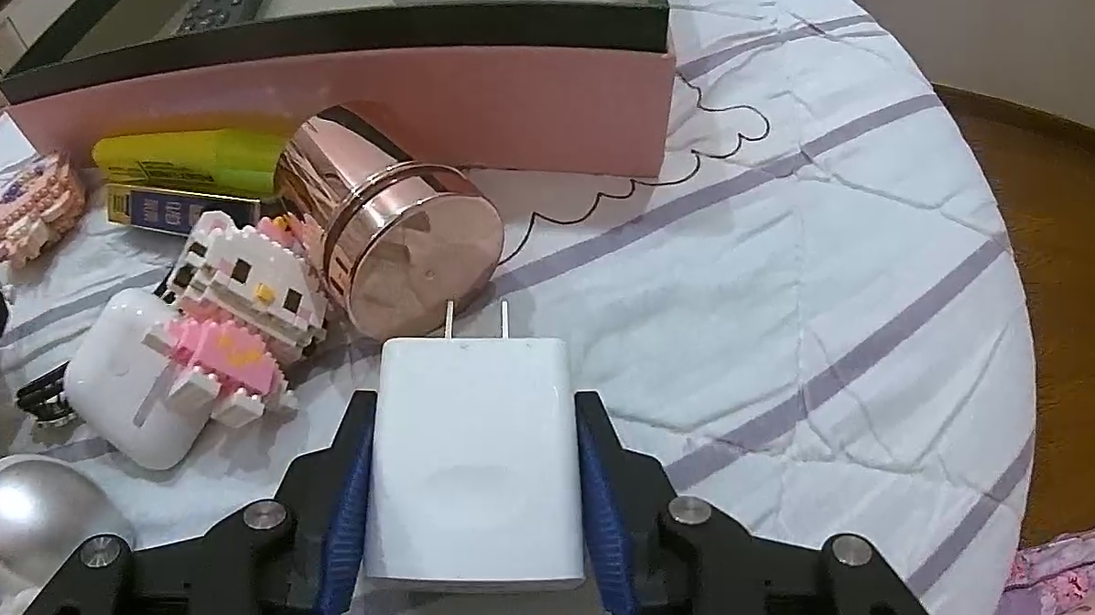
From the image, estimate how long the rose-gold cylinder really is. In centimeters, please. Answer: approximately 6.3 cm
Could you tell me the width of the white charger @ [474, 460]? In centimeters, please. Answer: approximately 3.8 cm
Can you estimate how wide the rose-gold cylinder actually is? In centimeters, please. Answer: approximately 3.9 cm
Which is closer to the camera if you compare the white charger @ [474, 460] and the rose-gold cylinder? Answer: the white charger
